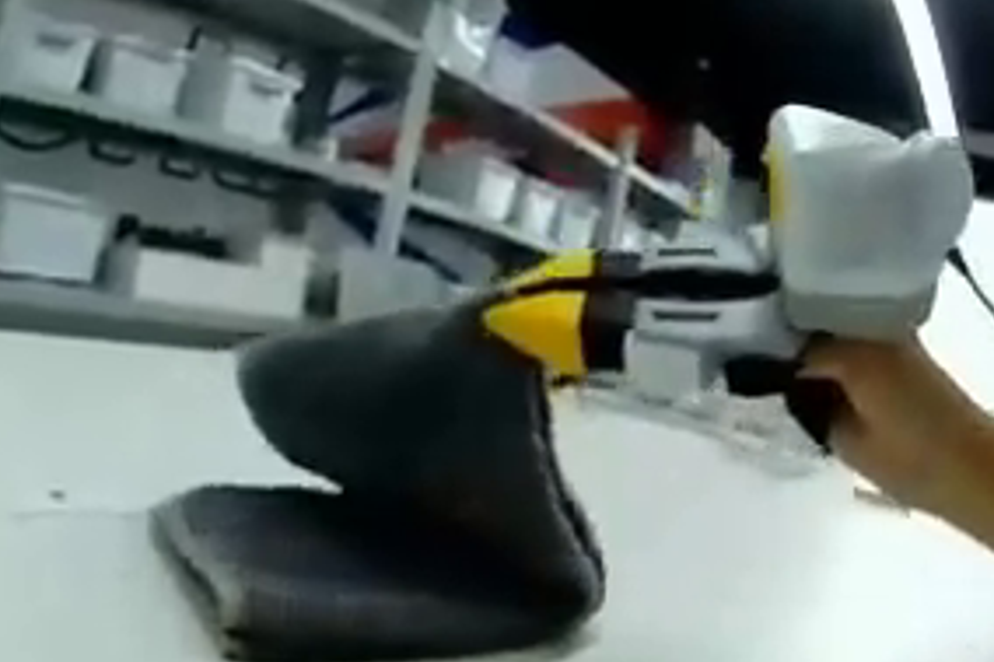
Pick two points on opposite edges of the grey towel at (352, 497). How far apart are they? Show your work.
Physical span ≈ 19.9 cm
Endpoints: (154, 529), (555, 465)
Span in the image = sqrt((555 - 154)^2 + (529 - 465)^2) = 406 px
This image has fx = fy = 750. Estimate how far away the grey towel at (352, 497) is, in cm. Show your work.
Depth = focal length * physical span / span in the image = 750 * 19.9 / 406 = 36.8 cm
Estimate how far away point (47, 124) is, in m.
2.31
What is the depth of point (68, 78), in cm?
194.6
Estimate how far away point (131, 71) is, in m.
2.04
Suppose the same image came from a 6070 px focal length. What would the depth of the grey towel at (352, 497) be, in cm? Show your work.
Depth = focal length * physical span / span in the image = 6070 * 19.9 / 406 = 297.5 cm
